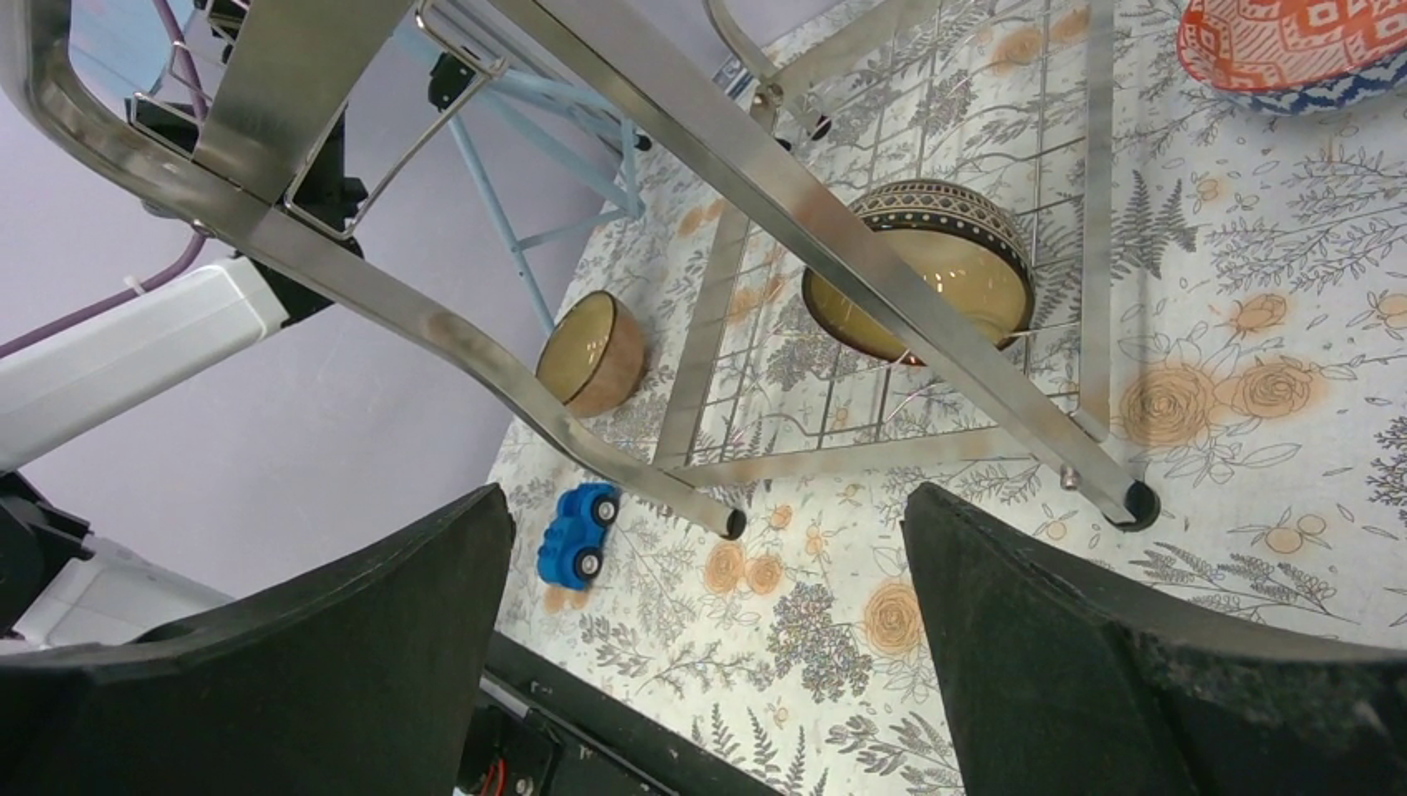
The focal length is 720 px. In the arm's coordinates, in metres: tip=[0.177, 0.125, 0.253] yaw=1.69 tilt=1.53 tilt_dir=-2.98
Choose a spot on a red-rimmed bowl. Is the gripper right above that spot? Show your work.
Red-rimmed bowl: pixel (1291, 57)
Going straight down, the gripper lands at: (1155, 704)
Offset right in the image ≈ 0.164 m
Offset up in the image ≈ 0.272 m
Image right, in the arm's axes = (cos(yaw), sin(yaw)) = (cos(1.69), sin(1.69)) = (-0.119, 0.993)
Image up, in the arm's axes = (-sin(yaw), cos(yaw)) = (-0.993, -0.119)
Move = offset right * image right + offset up * image up = 0.164 * (-0.119, 0.993) + 0.272 * (-0.993, -0.119) = (-0.290, 0.130) m
New position = tip + move = (0.177, 0.125) + (-0.290, 0.130) = (-0.113, 0.255) m
Distance to move = sqrt((-0.290)^2 + 0.130^2) = 0.318 m
Lined up (within 0.02 m)? 0.318 >= 0.02, so no
